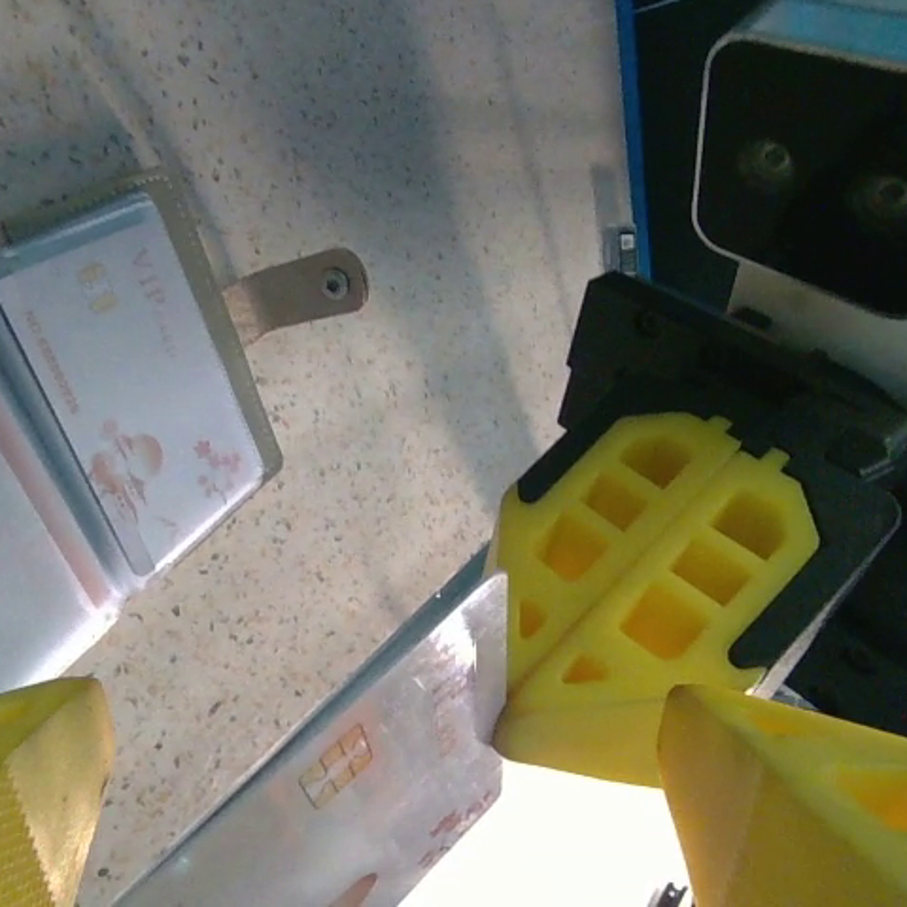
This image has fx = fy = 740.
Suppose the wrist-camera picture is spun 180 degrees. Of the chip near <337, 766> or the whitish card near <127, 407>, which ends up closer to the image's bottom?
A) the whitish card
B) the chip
A) the whitish card
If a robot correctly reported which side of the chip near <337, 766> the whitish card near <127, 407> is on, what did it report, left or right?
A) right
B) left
B) left
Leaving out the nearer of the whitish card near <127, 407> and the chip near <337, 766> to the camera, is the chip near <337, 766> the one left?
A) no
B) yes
A) no
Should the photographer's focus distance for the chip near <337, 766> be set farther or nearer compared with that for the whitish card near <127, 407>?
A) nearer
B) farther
A) nearer
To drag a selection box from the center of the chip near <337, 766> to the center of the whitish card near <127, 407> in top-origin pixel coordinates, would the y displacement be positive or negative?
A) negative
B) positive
A) negative
